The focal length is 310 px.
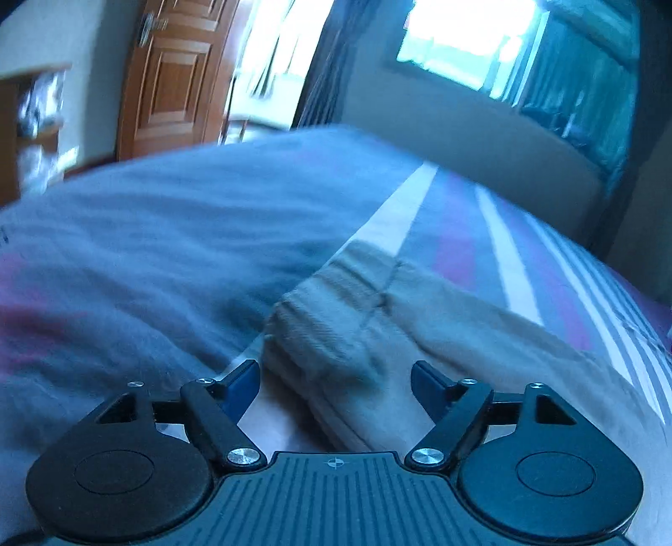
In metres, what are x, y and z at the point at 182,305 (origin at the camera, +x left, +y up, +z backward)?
(0.103, -0.009, -0.190)

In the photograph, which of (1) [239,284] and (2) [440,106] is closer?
(1) [239,284]

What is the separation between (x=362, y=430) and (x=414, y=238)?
30.7 cm

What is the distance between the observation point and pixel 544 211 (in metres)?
1.585

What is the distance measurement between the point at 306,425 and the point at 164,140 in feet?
7.159

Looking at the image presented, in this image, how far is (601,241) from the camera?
144.6cm

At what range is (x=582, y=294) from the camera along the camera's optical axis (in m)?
0.498

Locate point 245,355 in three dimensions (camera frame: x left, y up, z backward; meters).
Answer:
(0.056, -0.039, -0.182)

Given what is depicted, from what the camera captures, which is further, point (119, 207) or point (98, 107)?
point (98, 107)

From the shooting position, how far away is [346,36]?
1.354 meters

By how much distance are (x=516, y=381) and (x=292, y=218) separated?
273 millimetres

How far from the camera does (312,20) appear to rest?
242.1 centimetres

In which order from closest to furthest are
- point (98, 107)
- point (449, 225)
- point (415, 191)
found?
point (449, 225), point (415, 191), point (98, 107)

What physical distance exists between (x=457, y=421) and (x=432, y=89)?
1.925 meters

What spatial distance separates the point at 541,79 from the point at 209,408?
2523 mm

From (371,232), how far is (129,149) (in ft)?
6.190

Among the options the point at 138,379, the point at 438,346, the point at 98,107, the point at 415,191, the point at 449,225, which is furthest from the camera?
the point at 98,107

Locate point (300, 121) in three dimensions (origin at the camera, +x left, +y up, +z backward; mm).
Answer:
(224, 998, -1666)

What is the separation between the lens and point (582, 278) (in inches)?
23.58

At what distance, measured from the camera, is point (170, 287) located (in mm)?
198

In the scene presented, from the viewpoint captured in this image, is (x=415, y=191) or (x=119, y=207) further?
(x=415, y=191)

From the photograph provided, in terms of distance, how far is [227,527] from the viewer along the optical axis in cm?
4.0

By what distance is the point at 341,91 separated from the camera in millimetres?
1572
